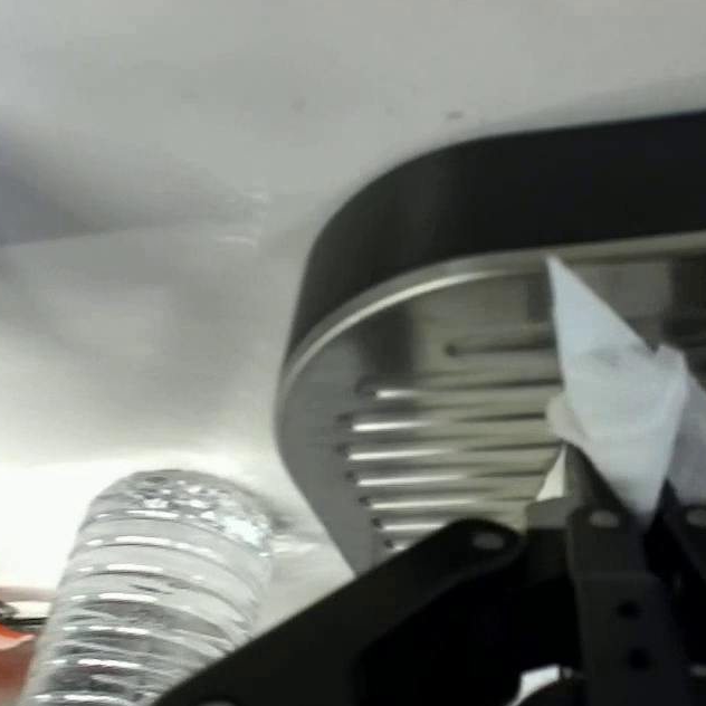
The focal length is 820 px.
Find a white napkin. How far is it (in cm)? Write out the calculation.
Position in the image: (635, 412)
Edges: (603, 476), (693, 376)
Apparent span = √((693 − 603)² + (476 − 376)²) = 135 px
True span ≈ 2.5 cm
Depth = focal length × true span ÷ apparent span = 820 × 2.5 ÷ 135 = 15.2 cm
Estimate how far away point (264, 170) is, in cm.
16.8
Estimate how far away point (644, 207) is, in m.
0.139
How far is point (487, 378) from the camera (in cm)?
16.3
